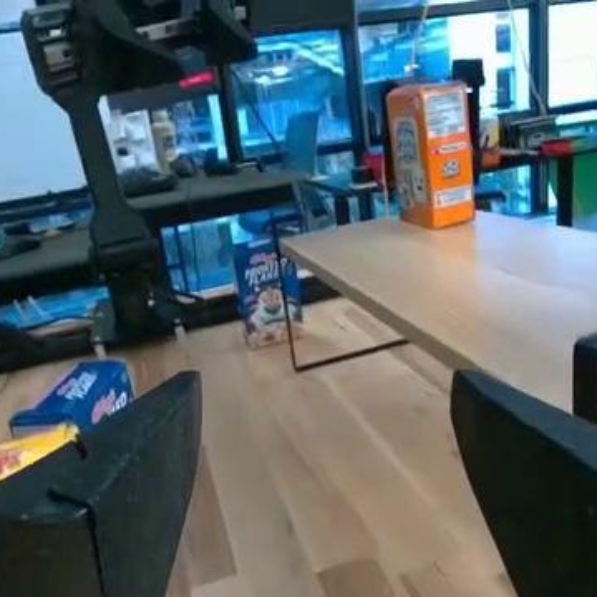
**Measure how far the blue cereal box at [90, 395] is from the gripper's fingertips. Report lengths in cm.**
I estimate 25cm.

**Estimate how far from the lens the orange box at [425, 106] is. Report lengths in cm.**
Its depth is about 45cm.

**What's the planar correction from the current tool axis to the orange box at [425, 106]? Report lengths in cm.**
You'd move 11cm right and 5cm up.

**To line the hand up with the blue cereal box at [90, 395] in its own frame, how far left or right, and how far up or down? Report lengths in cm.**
Go 13cm left and 11cm down.

